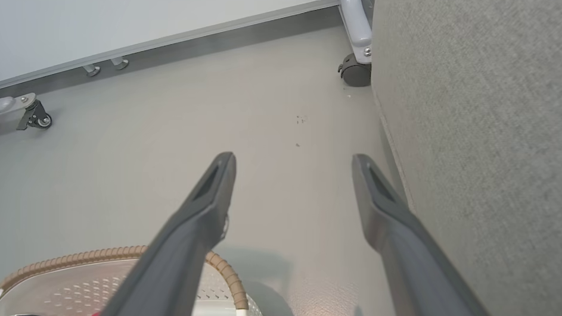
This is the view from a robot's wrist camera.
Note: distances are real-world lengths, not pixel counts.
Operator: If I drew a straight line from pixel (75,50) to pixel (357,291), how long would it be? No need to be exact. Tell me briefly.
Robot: Roughly 77 cm.
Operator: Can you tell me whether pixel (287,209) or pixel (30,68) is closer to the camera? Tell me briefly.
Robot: Pixel (287,209) sits closer.
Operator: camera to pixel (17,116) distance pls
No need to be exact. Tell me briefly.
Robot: Estimated at 71 cm.
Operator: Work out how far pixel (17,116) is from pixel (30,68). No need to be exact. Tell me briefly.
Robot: Straight line: 12 cm.
